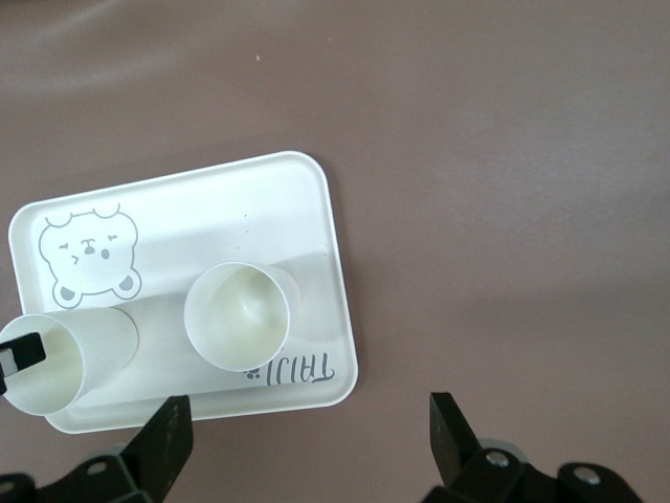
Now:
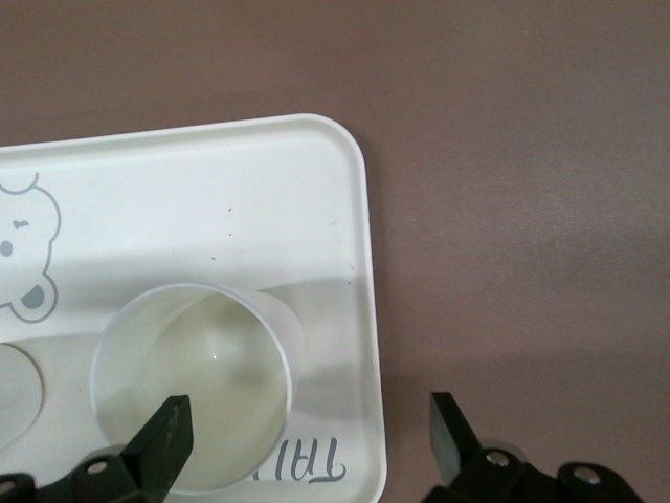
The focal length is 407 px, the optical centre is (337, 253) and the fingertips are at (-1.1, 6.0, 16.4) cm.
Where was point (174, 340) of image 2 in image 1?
[222, 298]
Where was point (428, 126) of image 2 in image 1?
[366, 149]
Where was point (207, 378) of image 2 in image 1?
[243, 321]
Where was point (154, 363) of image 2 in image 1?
[213, 312]
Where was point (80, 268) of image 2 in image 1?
[153, 261]
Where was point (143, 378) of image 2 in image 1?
[209, 322]
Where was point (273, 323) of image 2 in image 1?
[281, 284]
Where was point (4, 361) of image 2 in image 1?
[115, 320]
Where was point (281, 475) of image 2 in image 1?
[294, 379]
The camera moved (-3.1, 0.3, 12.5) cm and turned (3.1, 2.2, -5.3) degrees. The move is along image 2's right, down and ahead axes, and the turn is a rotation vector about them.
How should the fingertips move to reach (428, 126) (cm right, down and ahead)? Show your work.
Same point in image 1: (366, 149)
Lens distortion: small
With the camera's turn undone = (366, 149) rotated by (-3.1, -2.2, 5.3) degrees = (358, 175)
Parallax in x = 358 - 428 = -70 px
Pixels from centre = 358 - 337 = 21 px
Depth = (focal length * move right - pixels from centre * move ahead) / parallax = (407 * (-3.1) - 21 * 12.5) / (-70) = (-1261.7 - 262.5) / (-70) = -1524.2 / (-70) = 21.8 cm
Right of the camera = (x - centre x) * depth / focal length = (428 - 337) * 21.8 / 407 = 4.9 cm
Down from the camera = (y - centre y) * depth / focal length = (126 - 253) * 21.8 / 407 = -6.8 cm
Offset = (right, down, depth) - fingertips = (4.9, -6.8, 21.8) - (-1.1, 6.0, 16.4) = (6.0, -12.8, 5.4) cm
Between the fingers? no
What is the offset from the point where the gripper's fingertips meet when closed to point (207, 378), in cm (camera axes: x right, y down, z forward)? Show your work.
Same point in image 1: (243, 321)
Lens distortion: small
With the camera's turn undone = (243, 321) rotated by (-3.1, -2.2, 5.3) degrees = (218, 335)
Parallax in y = 335 - 378 = -43 px
Pixels from centre = 335 - 253 = 82 px
Depth = (focal length * move down - pixels from centre * move ahead) / parallax = (407 * 0.3 - 82 * 12.5) / (-43) = (122.1 - 1025) / (-43) = -902.9 / (-43) = 21.0 cm
Right of the camera = (x - centre x) * depth / focal length = (207 - 337) * 21.0 / 407 = -6.7 cm
Down from the camera = (y - centre y) * depth / focal length = (378 - 253) * 21.0 / 407 = 6.4 cm
Offset = (right, down, depth) - fingertips = (-6.7, 6.4, 21.0) - (-1.1, 6.0, 16.4) = (-5.6, 0.4, 4.6) cm
Between the fingers? no
